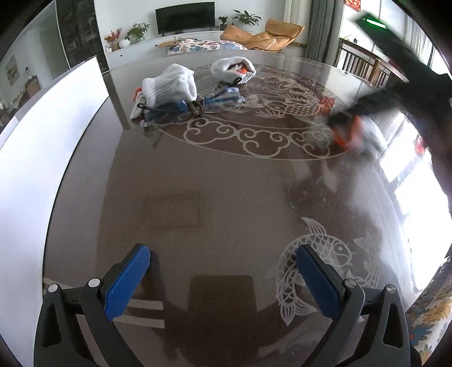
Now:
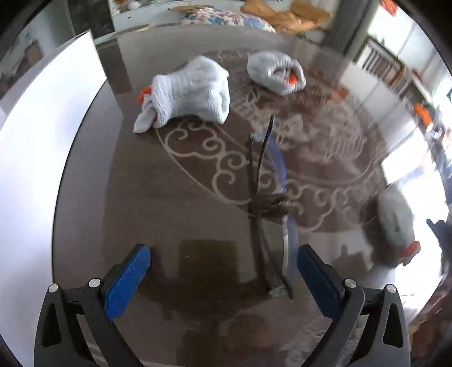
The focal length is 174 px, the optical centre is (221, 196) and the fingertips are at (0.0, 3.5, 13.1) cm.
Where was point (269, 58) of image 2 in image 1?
[225, 60]
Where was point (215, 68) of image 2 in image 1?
[183, 68]
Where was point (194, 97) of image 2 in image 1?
[170, 86]
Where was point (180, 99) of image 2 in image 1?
[161, 89]
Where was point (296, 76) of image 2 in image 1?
[247, 68]
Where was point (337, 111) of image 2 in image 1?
[293, 90]
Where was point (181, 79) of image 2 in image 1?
[161, 77]
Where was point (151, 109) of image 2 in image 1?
[142, 98]
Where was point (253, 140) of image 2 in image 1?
[215, 110]
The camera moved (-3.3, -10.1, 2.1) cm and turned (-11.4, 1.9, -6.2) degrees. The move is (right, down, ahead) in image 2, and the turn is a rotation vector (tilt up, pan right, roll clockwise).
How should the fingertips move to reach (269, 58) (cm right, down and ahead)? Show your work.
In image 1: (225, 60)
Lens distortion: too large to triangulate
Depth ~ 16.0 cm
Right of the camera ~ 6.0 cm
Down from the camera ~ -17.2 cm
From the fingertips = (right, down, depth) - fingertips = (6.0, -17.2, 16.0) - (0.0, 3.5, 13.1) = (6.0, -20.7, 2.9) cm
Would closing now pinch that exact spot? no
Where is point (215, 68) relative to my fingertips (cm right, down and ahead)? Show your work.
In image 1: (183, 68)
Lens distortion: too large to triangulate
Depth ~ 13.9 cm
Right of the camera ~ -0.6 cm
Down from the camera ~ -12.8 cm
From the fingertips = (right, down, depth) - fingertips = (-0.6, -12.8, 13.9) - (0.0, 3.5, 13.1) = (-0.6, -16.3, 0.8) cm
Would closing now pinch that exact spot? no
